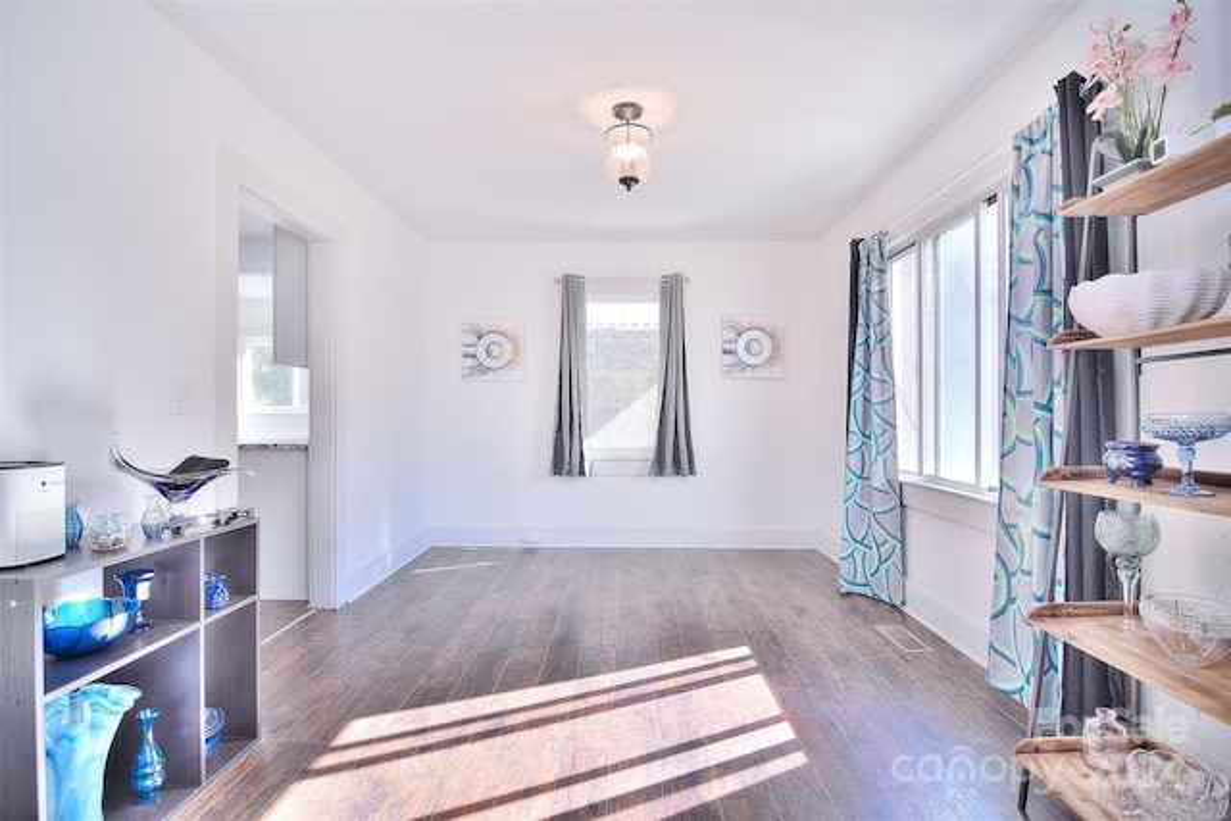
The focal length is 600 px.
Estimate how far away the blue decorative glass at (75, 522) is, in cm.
157.9
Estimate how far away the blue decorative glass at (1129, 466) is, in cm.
150.5
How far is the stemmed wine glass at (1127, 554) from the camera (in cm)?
155.6
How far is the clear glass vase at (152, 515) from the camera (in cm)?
171.6
